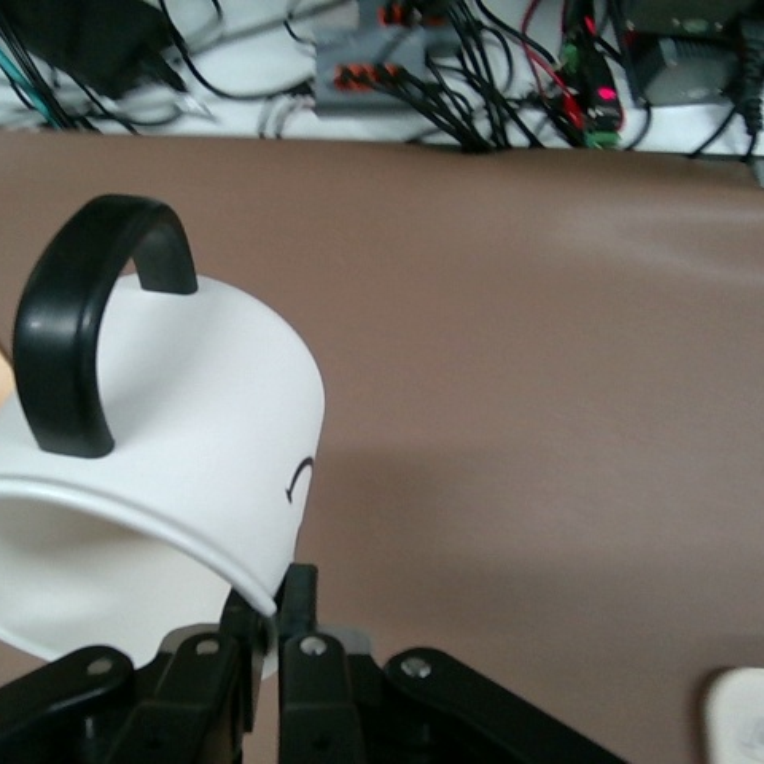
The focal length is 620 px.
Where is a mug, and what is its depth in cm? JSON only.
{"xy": [134, 489], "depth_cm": 11.7}
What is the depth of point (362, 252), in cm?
51.0
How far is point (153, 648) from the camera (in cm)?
17.4
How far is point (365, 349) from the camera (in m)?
0.49
